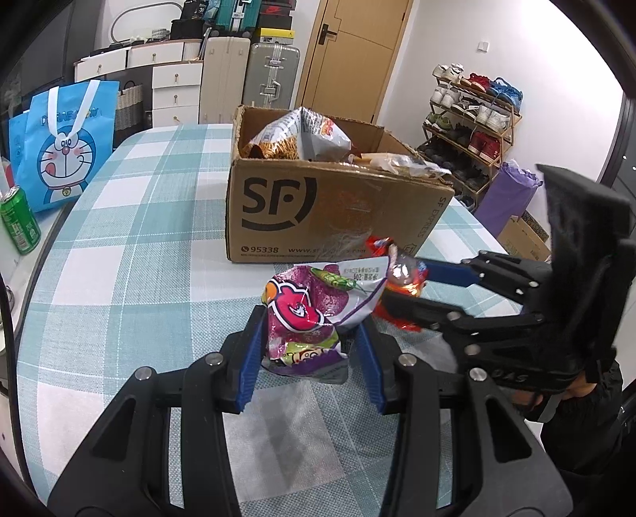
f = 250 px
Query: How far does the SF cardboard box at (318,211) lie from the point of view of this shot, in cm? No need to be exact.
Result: The SF cardboard box at (318,211) sits about 21 centimeters away.
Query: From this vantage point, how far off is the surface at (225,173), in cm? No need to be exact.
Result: Roughly 40 centimeters from the viewpoint.
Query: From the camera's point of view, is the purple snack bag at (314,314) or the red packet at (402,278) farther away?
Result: the red packet
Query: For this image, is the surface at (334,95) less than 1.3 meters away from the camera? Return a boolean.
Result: false
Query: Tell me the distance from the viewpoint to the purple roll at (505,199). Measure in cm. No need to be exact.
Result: 128 centimeters from the camera.
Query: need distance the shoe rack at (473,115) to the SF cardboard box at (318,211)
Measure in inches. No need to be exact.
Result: Approximately 75 inches.
